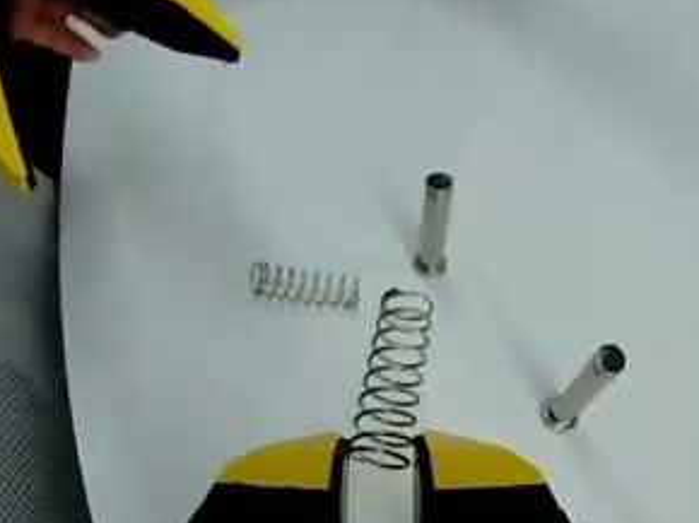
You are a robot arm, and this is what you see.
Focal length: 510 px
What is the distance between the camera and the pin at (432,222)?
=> Roughly 22.3 centimetres.
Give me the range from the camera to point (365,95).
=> Approximately 34.2 centimetres.
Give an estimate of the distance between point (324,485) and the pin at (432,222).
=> I get 15.1 centimetres.
